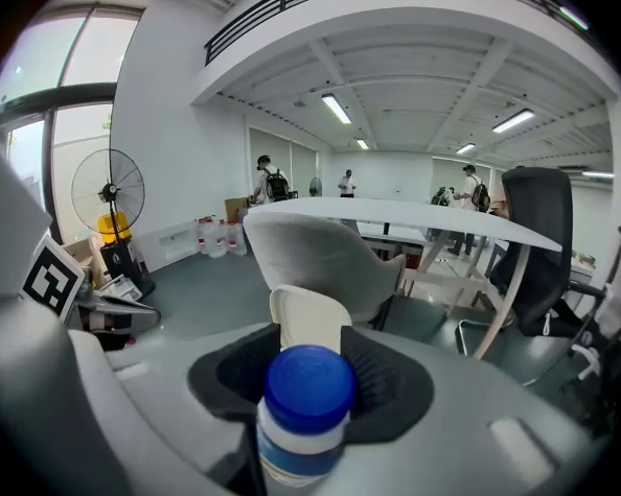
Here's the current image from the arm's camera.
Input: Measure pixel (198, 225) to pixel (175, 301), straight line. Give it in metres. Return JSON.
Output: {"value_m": 1.28}
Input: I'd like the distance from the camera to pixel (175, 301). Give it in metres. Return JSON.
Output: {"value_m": 1.14}
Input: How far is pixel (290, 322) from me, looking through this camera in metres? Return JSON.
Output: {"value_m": 0.35}
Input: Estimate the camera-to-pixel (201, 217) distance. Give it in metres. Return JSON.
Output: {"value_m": 2.33}
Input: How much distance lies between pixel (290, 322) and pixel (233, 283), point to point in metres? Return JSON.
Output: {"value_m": 1.35}
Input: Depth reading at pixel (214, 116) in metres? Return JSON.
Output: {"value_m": 2.03}
